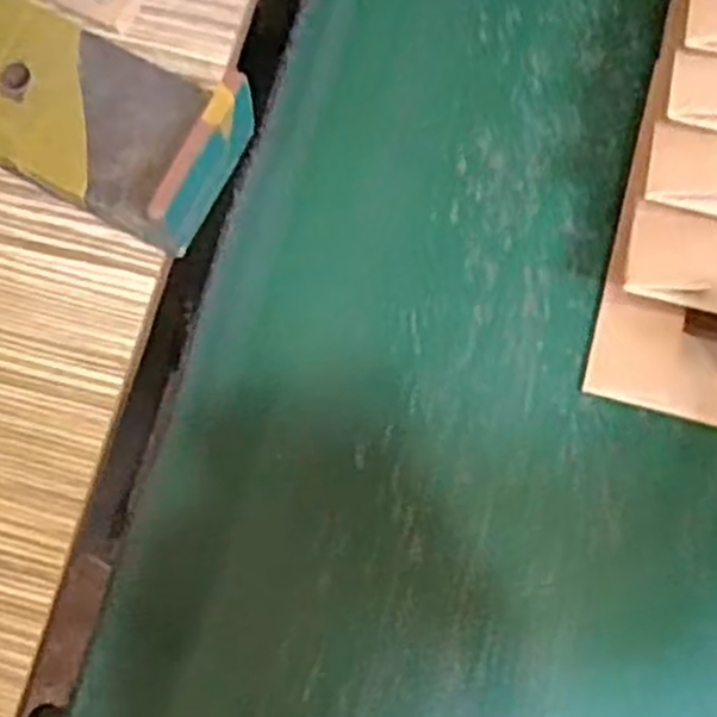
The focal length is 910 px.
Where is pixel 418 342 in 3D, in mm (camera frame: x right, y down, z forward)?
(38, -10, 596)

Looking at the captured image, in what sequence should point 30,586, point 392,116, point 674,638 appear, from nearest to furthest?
point 30,586, point 674,638, point 392,116

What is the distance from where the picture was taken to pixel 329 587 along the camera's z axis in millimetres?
542

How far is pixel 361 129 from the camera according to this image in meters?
0.639

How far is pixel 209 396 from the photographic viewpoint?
564 mm

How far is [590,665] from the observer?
543 millimetres

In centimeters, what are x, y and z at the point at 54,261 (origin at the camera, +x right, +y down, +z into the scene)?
(-18.7, -6.0, 55.1)

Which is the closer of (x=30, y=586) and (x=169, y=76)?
(x=30, y=586)

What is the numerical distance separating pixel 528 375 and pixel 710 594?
0.552 feet

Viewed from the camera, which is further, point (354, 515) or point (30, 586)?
point (354, 515)

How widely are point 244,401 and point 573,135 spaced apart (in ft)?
0.947

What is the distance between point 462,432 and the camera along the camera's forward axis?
580 mm

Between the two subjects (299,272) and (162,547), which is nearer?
(162,547)

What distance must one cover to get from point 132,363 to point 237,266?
103 mm

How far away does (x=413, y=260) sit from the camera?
2.013 feet

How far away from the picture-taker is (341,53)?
2.143ft

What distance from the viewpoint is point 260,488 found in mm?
551

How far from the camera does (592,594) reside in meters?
0.556

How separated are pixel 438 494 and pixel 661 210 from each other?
0.211 meters

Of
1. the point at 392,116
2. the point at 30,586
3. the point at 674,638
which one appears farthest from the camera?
the point at 392,116

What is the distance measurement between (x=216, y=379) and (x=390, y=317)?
4.75 inches

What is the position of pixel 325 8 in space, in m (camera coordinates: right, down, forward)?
(-0.024, -0.247, 0.664)

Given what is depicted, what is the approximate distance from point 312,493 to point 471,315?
0.518ft
